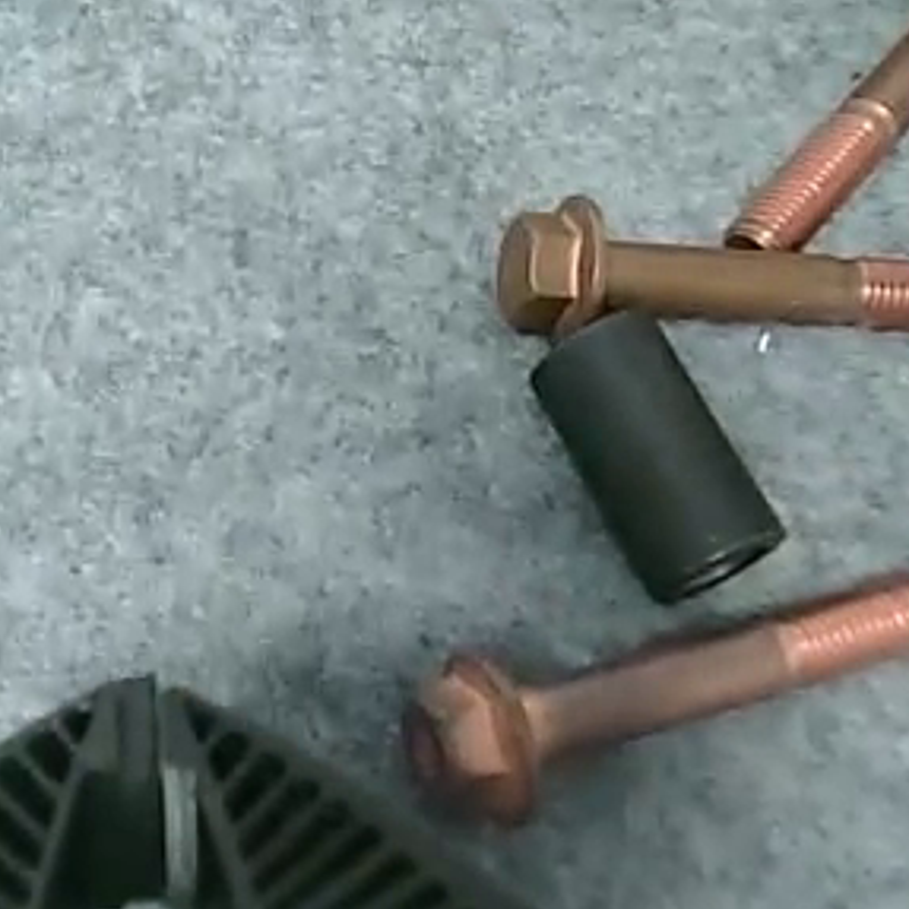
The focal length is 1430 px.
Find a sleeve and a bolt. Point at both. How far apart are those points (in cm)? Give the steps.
Sleeve: at (660, 454), depth ≈ 17.6 cm
Bolt: at (692, 669), depth ≈ 17.0 cm
Gap in the image plane ≈ 2.6 cm
Depth gap = 17.6 - 17.0 = 0.6 cm
Total distance = √(gap in the image plane² + depth gap²) = √(2.6² + 0.6²) = 2.7 cm
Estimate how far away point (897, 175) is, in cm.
21.5
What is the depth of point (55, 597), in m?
0.18
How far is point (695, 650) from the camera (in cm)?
17.2
